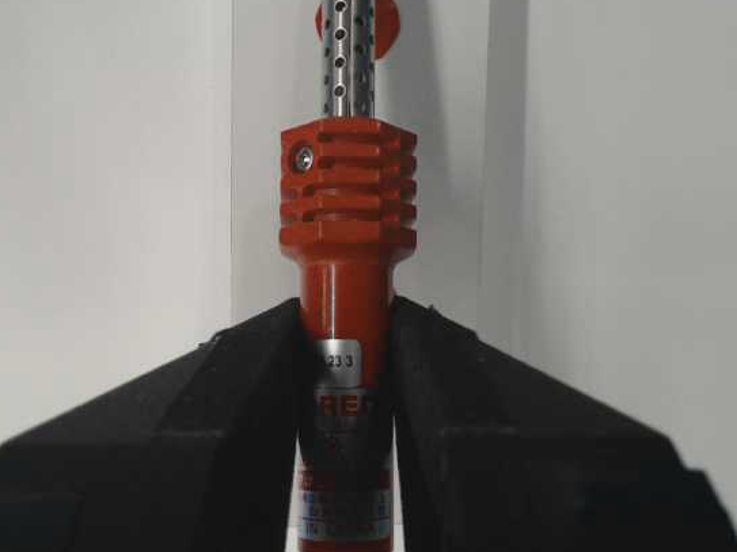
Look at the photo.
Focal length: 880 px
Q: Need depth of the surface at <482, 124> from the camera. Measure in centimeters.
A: 19.5 cm
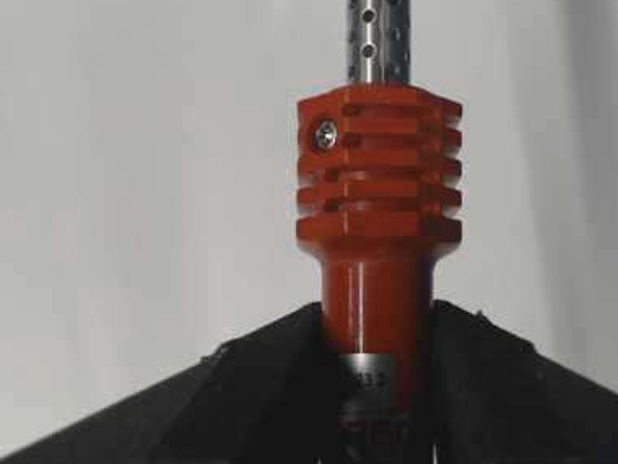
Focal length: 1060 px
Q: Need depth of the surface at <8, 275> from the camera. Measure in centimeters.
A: 23.0 cm
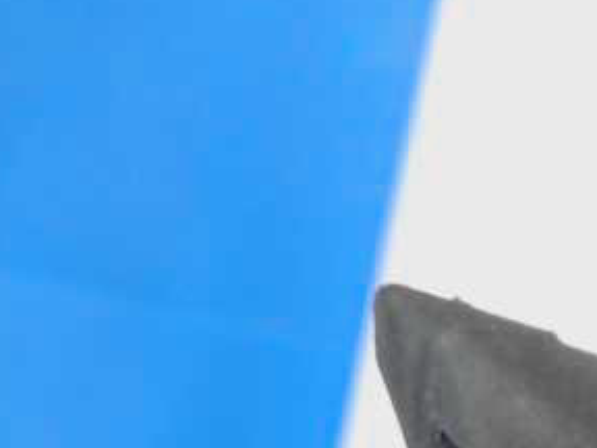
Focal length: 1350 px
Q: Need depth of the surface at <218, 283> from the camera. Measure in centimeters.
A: 35.0 cm
